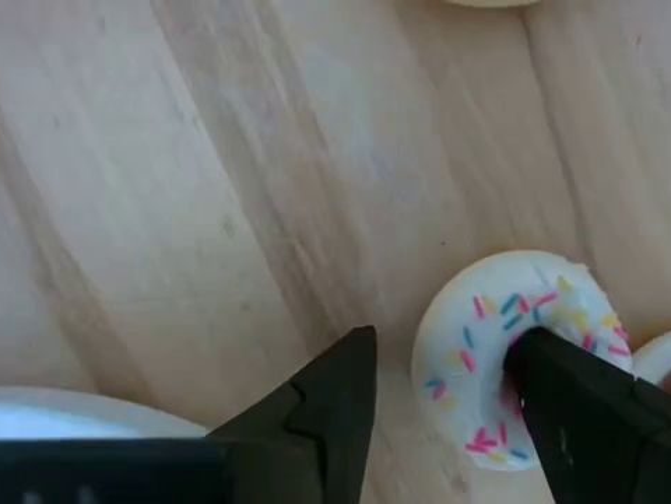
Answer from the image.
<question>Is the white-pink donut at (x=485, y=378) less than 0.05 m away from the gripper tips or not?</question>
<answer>Yes.</answer>
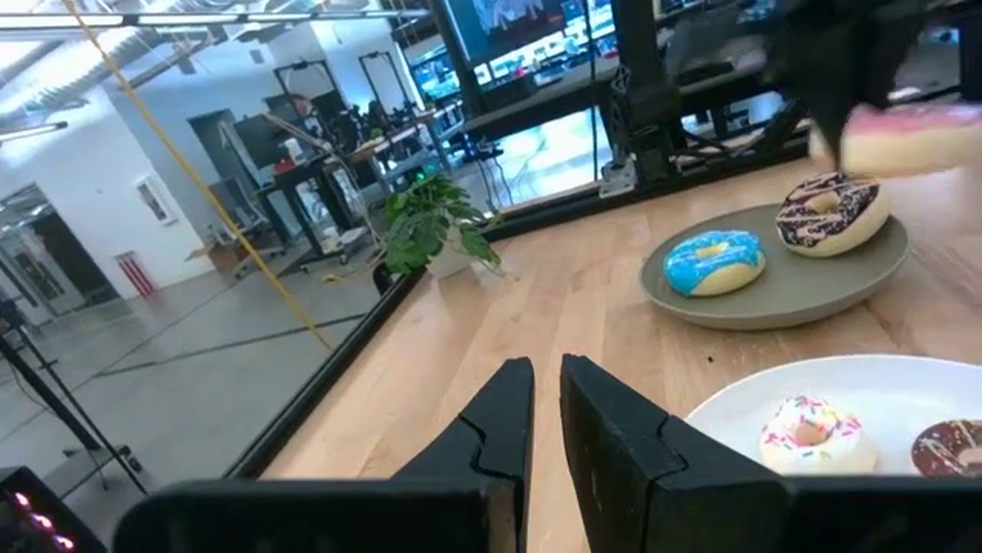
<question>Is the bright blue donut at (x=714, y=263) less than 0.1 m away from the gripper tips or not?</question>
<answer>No.</answer>
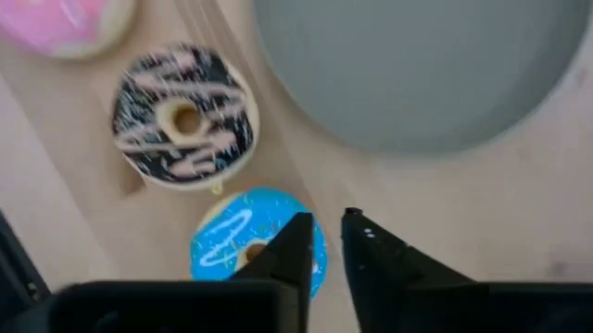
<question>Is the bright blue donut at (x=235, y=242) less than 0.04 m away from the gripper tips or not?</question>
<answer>No.</answer>
